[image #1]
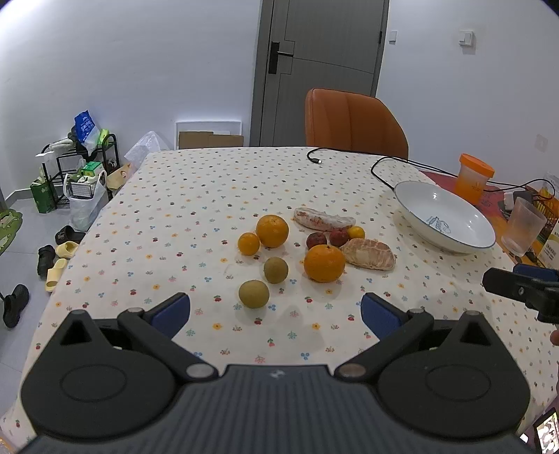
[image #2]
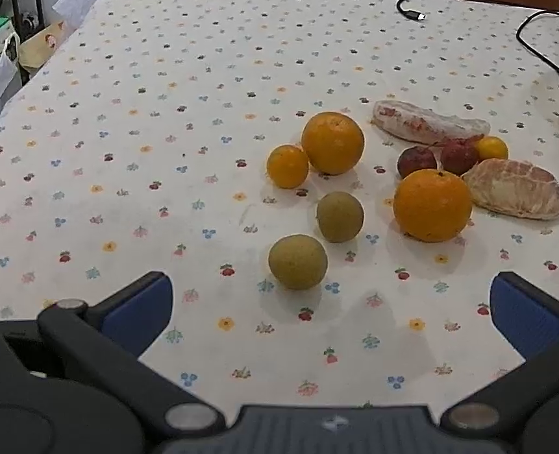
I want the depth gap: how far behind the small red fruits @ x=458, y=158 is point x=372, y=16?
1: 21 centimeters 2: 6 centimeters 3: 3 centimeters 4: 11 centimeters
1
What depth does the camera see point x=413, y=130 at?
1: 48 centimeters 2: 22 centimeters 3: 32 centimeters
3
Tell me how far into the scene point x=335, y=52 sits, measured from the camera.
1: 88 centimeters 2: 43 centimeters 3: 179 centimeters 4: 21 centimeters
2
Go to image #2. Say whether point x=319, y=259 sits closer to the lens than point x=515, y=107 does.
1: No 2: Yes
2
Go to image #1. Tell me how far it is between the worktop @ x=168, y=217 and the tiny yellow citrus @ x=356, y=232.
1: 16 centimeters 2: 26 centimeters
2
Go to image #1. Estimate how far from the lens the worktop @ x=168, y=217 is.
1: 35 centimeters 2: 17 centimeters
1
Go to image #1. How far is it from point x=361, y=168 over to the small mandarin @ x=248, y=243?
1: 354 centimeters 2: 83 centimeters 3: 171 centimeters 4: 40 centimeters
4
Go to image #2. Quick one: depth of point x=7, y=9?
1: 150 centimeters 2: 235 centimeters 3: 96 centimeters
1
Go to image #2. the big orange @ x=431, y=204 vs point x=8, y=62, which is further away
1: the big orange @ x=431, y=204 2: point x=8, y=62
2
